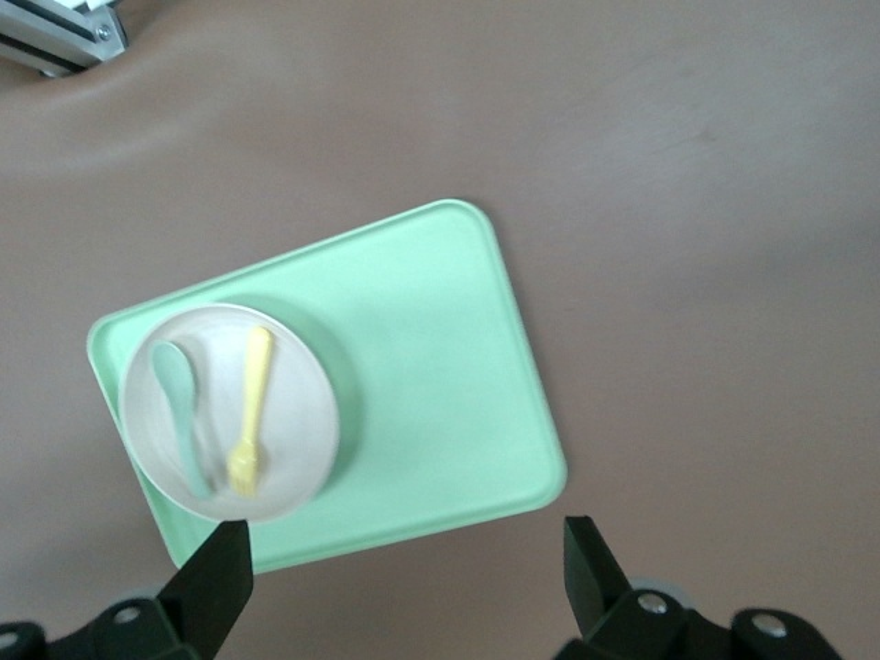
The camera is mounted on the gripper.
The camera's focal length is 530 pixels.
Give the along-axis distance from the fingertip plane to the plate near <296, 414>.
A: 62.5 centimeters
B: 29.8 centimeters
B

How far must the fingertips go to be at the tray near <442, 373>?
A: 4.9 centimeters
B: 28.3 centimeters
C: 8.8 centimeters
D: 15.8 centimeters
B

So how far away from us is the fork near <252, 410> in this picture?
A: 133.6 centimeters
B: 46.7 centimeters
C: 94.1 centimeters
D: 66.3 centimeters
B

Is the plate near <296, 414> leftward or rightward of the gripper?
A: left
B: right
A

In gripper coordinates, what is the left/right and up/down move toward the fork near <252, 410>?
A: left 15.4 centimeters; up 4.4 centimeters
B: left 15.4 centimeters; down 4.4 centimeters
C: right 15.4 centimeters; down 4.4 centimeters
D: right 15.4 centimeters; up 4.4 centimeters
B

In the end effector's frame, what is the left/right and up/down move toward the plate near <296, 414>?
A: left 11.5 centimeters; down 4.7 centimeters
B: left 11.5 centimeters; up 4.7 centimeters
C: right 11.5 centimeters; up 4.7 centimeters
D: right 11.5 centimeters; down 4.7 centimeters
A

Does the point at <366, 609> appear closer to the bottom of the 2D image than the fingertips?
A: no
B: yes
B

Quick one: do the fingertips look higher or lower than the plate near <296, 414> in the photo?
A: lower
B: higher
A

